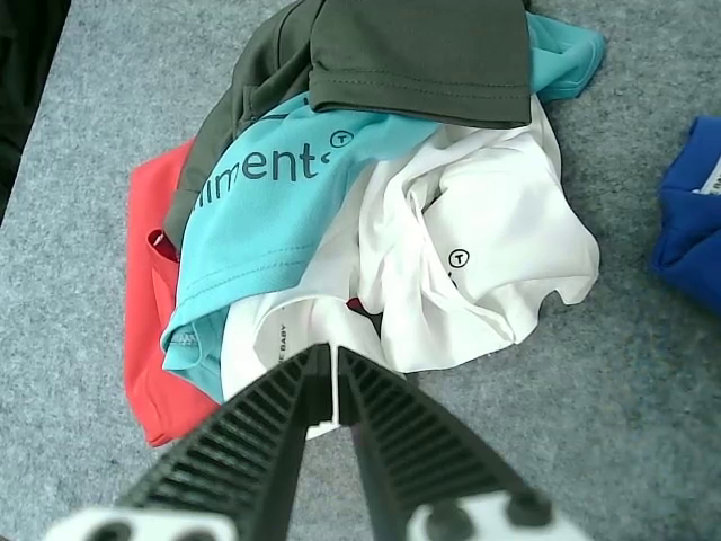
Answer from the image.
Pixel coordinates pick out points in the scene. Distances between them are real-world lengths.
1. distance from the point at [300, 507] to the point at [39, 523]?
19.5 centimetres
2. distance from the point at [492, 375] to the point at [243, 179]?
17.1 centimetres
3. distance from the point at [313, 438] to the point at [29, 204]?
28.8 centimetres
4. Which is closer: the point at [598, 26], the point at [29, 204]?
The point at [598, 26]
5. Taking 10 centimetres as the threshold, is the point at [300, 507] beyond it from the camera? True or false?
True
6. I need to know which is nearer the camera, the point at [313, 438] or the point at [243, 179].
The point at [243, 179]
